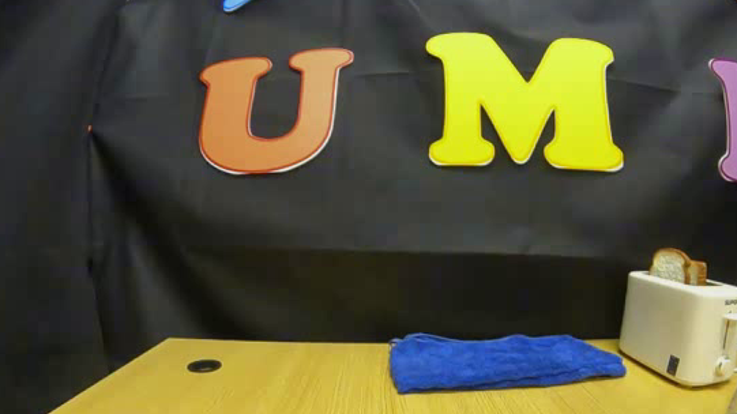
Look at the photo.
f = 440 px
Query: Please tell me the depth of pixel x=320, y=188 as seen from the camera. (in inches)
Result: Approximately 30.9 inches.
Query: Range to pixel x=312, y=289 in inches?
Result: I'd estimate 30.0 inches.
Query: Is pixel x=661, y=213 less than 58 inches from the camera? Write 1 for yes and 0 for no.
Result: 1
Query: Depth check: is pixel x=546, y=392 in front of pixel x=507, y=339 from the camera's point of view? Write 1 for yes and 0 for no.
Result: 1
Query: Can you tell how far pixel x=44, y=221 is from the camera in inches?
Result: It's about 27.7 inches away.
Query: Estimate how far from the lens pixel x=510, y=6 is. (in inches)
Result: Roughly 30.6 inches.
